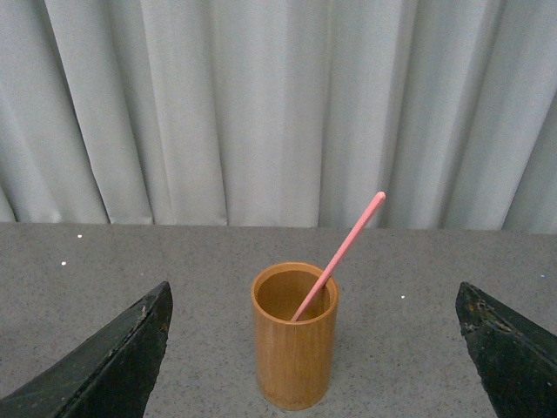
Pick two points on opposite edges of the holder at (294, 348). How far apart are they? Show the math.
Real size ≈ 7.3 cm
Edges: (254, 336), (333, 336)
Size in the image = 333 - 254 = 79 px
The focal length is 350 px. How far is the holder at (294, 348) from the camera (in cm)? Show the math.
Depth = focal length × real size / size in the image = 350 × 7.3 / 79 = 32.3 cm
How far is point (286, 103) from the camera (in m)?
0.53
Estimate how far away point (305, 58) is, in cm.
50.2
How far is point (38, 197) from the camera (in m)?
0.64
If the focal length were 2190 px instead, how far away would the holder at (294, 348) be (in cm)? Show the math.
Depth = focal length × real size / size in the image = 2190 × 7.3 / 79 = 202.4 cm
